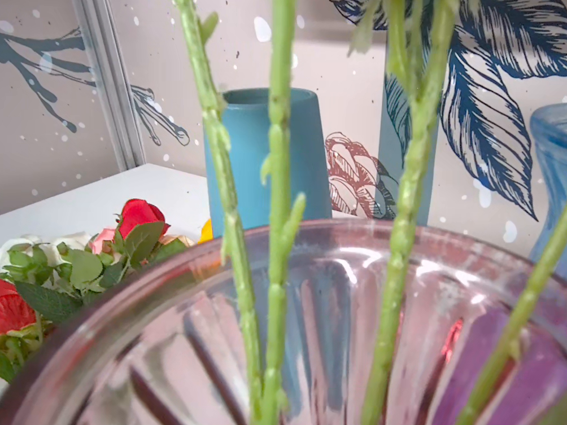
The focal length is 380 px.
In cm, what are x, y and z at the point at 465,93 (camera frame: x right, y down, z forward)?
(23.2, -13.9, 46.2)

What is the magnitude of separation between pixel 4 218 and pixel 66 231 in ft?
0.40

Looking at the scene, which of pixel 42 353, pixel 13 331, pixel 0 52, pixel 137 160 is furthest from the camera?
pixel 137 160

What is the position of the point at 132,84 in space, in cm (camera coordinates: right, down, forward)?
(-28.0, -22.6, 82.6)

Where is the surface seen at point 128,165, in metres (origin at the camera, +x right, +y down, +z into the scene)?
(-0.313, -0.087, 0.881)

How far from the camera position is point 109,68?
0.81m

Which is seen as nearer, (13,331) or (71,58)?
(13,331)

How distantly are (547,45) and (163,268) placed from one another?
48.1 centimetres

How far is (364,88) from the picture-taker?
542mm

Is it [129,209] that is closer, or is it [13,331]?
[13,331]

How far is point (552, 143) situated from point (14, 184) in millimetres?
820

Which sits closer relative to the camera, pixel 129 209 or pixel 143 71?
pixel 129 209

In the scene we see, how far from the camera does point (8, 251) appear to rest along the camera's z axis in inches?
17.53

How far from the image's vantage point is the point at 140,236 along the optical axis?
43.8cm

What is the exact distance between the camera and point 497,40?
424 millimetres

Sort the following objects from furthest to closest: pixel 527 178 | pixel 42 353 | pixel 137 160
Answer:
pixel 137 160 > pixel 527 178 > pixel 42 353

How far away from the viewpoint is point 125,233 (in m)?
0.45

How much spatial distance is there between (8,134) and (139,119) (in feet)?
0.69

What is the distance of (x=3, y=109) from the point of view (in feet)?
2.36

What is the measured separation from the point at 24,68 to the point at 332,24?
0.52 meters

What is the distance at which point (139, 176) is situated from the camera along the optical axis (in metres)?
0.79

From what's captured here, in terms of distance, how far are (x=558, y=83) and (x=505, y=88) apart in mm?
56

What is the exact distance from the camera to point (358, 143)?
0.57m
